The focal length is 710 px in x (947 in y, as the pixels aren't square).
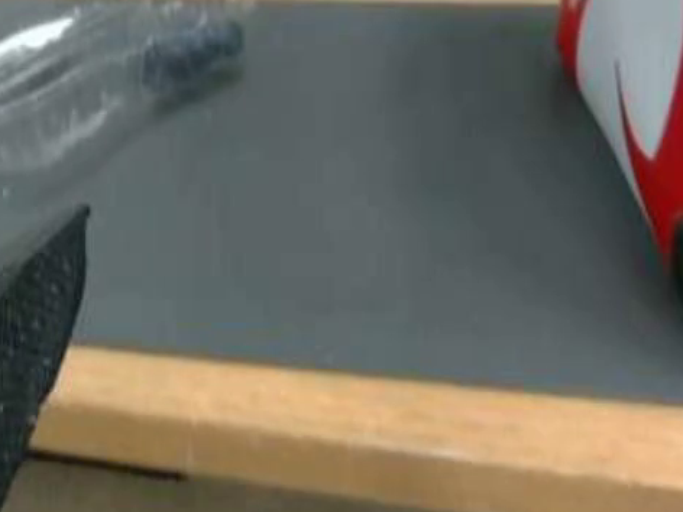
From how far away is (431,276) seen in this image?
1.082ft

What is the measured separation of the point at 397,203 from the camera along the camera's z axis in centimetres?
37.7

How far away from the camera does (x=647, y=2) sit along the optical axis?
1.029ft

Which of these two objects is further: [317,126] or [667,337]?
[317,126]

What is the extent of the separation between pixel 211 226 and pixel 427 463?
0.16 meters

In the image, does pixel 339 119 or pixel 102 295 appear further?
pixel 339 119

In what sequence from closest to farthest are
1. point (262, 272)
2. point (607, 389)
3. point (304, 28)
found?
point (607, 389) → point (262, 272) → point (304, 28)

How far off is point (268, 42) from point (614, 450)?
1.254 feet

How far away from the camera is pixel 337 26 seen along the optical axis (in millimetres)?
581

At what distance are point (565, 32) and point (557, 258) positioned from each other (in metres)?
0.19

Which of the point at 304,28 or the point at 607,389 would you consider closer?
the point at 607,389

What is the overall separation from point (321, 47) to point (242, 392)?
1.034 ft

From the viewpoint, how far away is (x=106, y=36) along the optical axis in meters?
0.52

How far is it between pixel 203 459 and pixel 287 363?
1.72 inches

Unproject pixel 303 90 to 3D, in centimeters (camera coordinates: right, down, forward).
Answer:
(-2.7, -8.7, 48.8)

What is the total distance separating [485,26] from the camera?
1.883 feet

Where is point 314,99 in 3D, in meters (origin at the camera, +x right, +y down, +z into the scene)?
(-0.019, -0.080, 0.476)

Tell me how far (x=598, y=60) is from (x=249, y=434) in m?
0.25

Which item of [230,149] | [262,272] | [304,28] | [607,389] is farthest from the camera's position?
[304,28]

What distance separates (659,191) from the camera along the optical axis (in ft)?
1.04

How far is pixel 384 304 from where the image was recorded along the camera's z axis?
0.32 m

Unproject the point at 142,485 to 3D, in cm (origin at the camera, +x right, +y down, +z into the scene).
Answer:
(-36.1, 31.1, 127.8)

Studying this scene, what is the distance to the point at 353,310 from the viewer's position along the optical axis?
1.028 feet
